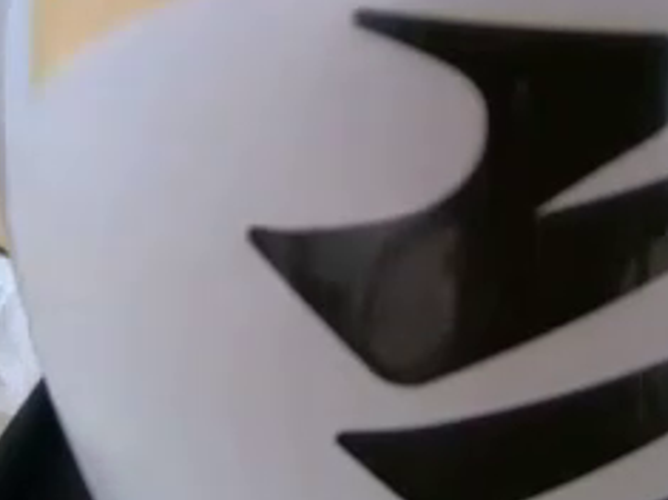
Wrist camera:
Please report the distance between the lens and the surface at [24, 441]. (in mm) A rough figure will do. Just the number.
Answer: 91
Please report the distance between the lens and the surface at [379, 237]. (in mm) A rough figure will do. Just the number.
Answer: 52
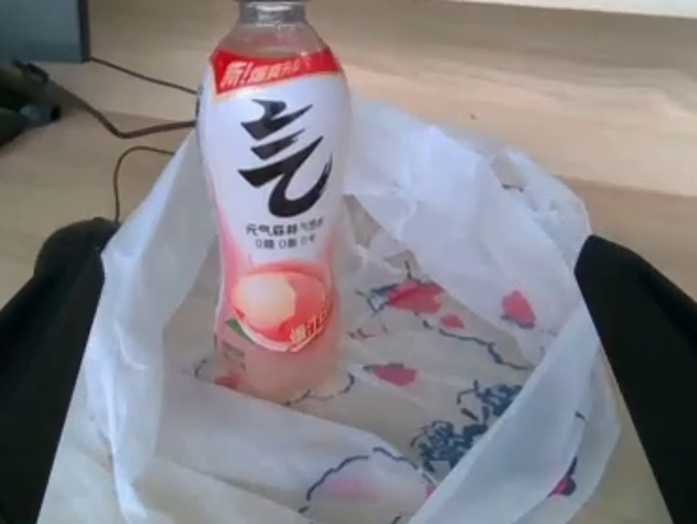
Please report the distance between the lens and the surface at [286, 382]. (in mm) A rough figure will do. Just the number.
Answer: 312
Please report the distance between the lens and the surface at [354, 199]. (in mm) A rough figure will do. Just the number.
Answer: 438
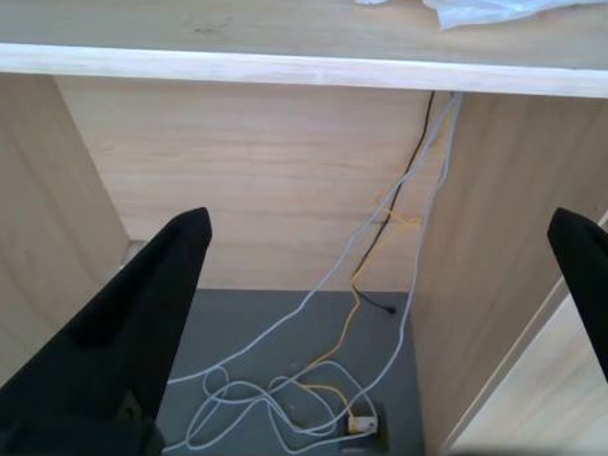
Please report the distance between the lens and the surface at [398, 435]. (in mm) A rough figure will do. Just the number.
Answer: 1003
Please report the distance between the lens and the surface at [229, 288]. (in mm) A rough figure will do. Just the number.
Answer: 1280
